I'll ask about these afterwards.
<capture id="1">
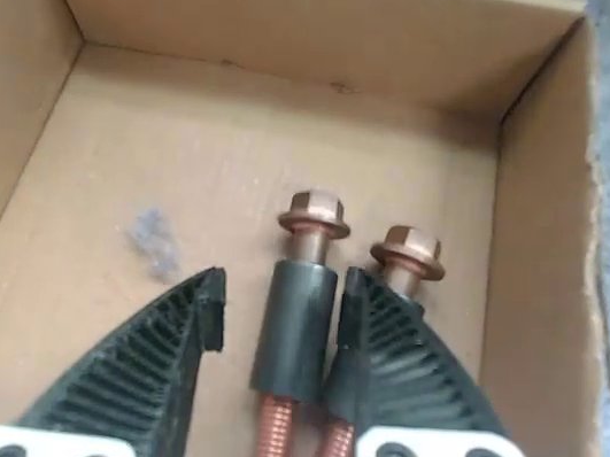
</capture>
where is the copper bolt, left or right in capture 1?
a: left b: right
b
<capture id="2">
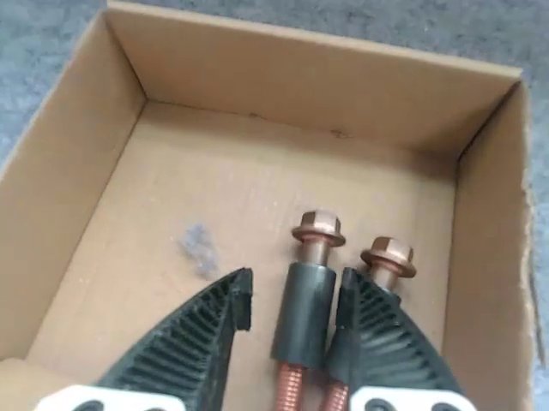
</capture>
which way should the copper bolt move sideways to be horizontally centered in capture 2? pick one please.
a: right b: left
b
